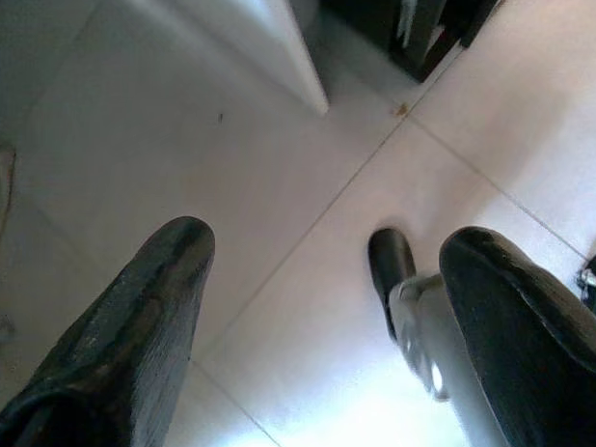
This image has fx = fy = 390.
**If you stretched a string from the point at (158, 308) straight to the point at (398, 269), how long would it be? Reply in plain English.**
approx 54.4 cm

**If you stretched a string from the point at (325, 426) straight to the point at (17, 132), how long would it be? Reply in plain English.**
approx 83.9 cm

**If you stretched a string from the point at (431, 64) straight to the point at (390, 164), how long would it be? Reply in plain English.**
approx 16.3 cm

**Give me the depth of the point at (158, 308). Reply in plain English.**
The depth is 6.6 cm.

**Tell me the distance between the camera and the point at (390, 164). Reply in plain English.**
Maybe 62.9 cm.

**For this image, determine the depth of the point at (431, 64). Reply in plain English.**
Around 59.5 cm.

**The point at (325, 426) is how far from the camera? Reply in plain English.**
Somewhere near 66.1 cm.

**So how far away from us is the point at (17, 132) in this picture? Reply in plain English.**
Around 82.1 cm.

